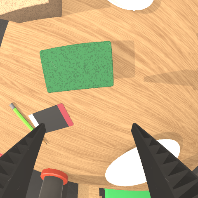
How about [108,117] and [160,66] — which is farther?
[108,117]

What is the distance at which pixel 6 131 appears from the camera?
23.5 centimetres

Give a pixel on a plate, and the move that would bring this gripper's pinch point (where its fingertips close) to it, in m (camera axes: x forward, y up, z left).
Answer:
(132,166), offset (0.215, -0.175, -0.113)

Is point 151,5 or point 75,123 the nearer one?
point 151,5

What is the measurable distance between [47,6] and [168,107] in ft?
0.933

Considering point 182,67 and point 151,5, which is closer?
point 151,5

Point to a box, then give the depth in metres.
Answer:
[27,10], 0.096 metres

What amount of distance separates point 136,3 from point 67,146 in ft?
1.063

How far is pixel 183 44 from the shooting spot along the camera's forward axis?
0.182 meters

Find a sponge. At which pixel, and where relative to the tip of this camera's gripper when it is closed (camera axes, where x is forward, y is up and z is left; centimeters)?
(78, 66), offset (5.3, 6.6, 1.8)

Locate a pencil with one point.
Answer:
(22, 118)

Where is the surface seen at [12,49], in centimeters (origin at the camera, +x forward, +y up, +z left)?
(16.2, 9.1, 15.4)

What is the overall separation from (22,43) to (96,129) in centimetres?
22.0

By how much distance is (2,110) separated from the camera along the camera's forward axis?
0.209m

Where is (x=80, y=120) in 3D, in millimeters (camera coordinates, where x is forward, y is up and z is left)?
(232, -42, 36)

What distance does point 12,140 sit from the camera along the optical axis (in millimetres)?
249

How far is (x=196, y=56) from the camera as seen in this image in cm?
19.3

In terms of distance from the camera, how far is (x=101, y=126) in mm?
243

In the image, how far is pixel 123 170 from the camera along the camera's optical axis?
0.317 meters

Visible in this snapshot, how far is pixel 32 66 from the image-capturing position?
0.590 feet

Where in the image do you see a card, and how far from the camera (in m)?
[52, 118], 0.225 m

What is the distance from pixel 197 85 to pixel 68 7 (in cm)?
31.6
